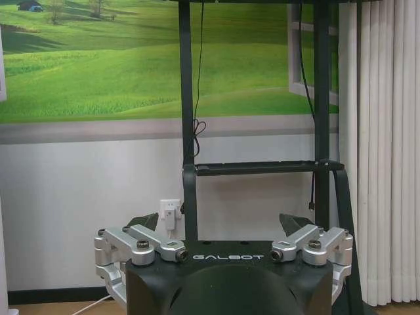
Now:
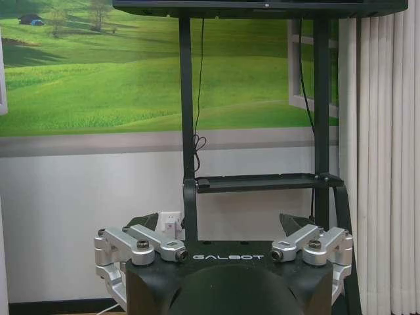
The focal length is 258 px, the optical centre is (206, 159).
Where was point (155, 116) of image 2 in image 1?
[154, 103]
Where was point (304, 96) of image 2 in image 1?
[304, 84]
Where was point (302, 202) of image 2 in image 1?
[302, 187]
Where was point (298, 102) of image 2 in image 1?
[298, 90]
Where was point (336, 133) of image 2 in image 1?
[336, 121]
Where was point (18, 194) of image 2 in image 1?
[16, 181]
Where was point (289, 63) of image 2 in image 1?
[288, 50]
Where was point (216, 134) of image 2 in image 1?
[215, 122]
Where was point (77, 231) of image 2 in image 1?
[76, 219]
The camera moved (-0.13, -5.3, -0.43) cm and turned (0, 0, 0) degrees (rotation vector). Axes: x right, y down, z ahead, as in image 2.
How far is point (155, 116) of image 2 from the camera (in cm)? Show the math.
Match in image 1: (154, 103)
Lens distortion: small
Without the rotation = (154, 103) rotated by (0, 0, 0) degrees = (154, 103)
Parallax in y = 103 - 116 = -13 px
Pixels from centre = 103 - 159 = -56 px
Depth = (focal length * move down - pixels from centre * move ahead) / parallax = (258 * (-5.3) - (-56) * (-0.43)) / (-13) = (-1367.4 - 24.08) / (-13) = -1391.48 / (-13) = 107.0 cm
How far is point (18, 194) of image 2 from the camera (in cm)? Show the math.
Match in image 1: (16, 181)
Lens distortion: small
Without the rotation = (16, 181) rotated by (0, 0, 0) degrees = (16, 181)
Parallax in y = 181 - 194 = -13 px
Pixels from centre = 181 - 159 = 22 px
Depth = (focal length * move down - pixels from centre * move ahead) / parallax = (258 * (-5.3) - 22 * (-0.43)) / (-13) = (-1367.4 - (-9.46)) / (-13) = -1357.94 / (-13) = 104.5 cm
